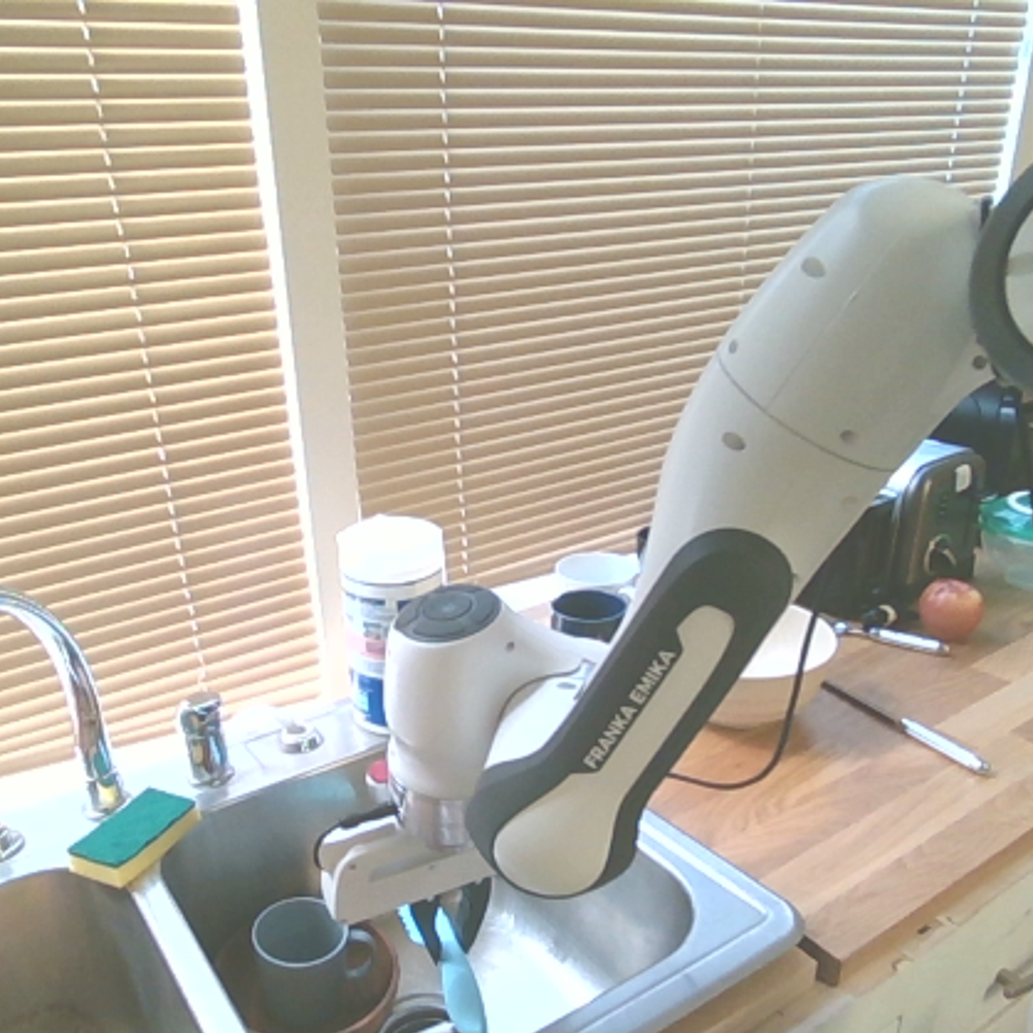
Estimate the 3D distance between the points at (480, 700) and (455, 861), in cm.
17.4
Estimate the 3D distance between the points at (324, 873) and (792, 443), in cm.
44.9
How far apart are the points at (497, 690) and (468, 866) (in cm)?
18.7
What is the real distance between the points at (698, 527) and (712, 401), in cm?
6.1
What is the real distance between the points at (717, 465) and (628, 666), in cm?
10.5
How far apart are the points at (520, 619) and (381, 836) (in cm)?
19.5
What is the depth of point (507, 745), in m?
0.58
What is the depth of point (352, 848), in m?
0.69
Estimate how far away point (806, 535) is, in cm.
46.2
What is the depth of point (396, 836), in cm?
69.9
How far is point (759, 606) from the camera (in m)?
0.46
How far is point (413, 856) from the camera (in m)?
0.71
